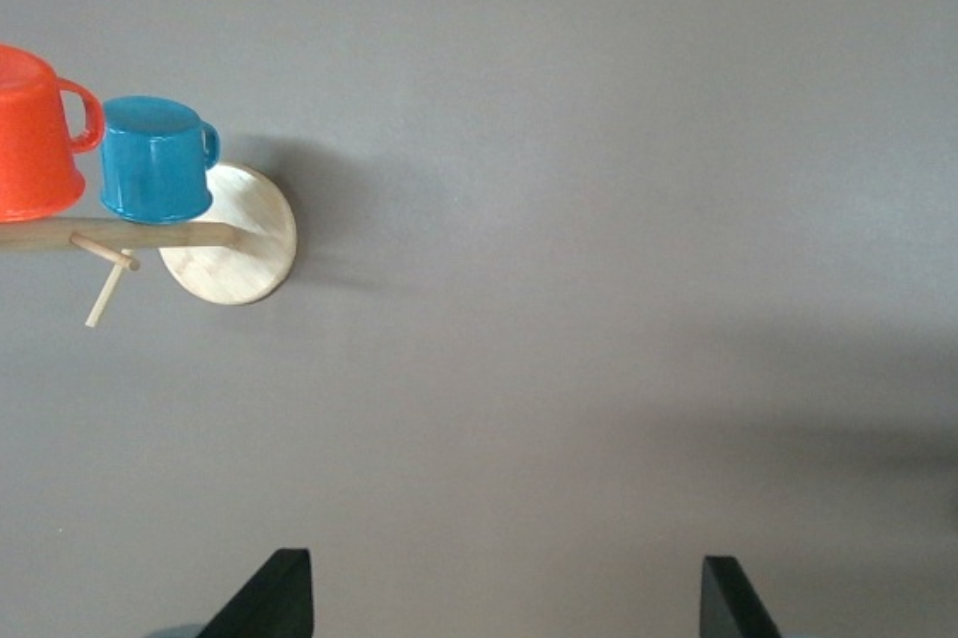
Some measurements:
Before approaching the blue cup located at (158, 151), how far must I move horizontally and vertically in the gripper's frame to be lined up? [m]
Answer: Move 0.262 metres left and 0.169 metres up.
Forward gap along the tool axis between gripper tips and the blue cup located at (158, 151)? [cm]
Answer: 30.7 centimetres along the approach axis.
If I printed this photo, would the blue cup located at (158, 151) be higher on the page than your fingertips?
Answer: Yes.
